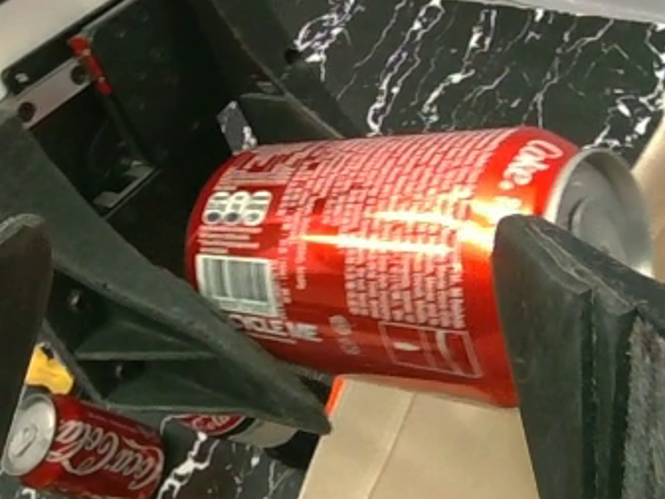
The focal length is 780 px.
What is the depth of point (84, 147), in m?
0.240
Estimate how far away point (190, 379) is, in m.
0.225
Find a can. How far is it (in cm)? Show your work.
Position in the image: (394, 252)
Endpoints: (410, 135), (426, 388)
Span in the image = √((426 − 410)² + (388 − 135)²) = 254 px
Physical span ≈ 6.2 cm
Distance = focal length × physical span ÷ span in the image = 780 × 6.2 ÷ 254 = 19.0 cm
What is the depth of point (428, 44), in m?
0.690
